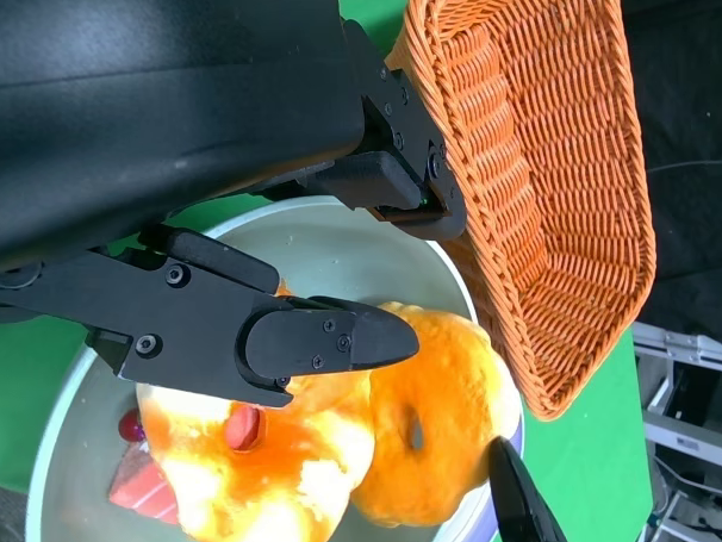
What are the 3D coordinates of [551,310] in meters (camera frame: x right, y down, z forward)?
(0.164, 0.034, 0.400)

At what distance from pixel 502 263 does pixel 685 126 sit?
0.637m

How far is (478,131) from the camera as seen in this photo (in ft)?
1.156

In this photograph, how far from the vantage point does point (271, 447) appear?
15.9 centimetres

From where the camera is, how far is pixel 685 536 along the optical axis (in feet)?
8.564

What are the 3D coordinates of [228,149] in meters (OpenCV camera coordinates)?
(-0.019, -0.017, 0.067)

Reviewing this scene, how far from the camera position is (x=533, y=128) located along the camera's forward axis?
1.240ft

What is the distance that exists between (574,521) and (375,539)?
0.394m

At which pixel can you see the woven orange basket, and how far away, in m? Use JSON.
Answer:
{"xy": [546, 167], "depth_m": 0.390}

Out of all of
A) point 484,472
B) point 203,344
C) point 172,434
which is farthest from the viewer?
point 484,472

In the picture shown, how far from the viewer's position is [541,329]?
1.265 feet

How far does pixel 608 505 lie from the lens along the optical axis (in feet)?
1.877

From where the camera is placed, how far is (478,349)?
0.675ft

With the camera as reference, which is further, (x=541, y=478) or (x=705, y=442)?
(x=705, y=442)

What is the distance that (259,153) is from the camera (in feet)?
0.234

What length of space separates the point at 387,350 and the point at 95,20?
96mm

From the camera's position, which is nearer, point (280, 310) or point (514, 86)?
point (280, 310)
